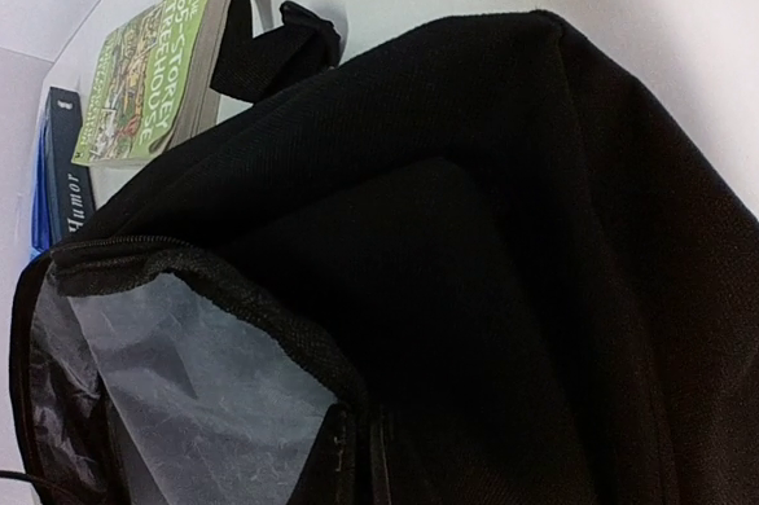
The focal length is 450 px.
> If this photo were printed on thin paper and viewed from the printed side, on which side would the green book located at (148, 71) be: left or right?
left
> Looking at a transparency of this image from its reverse side, is the dark book located at (65, 175) to the left or right?
right
> Which direction, right or left, do you sweep the green book located at (148, 71) to get it closer to the gripper, as the camera sees it?
right
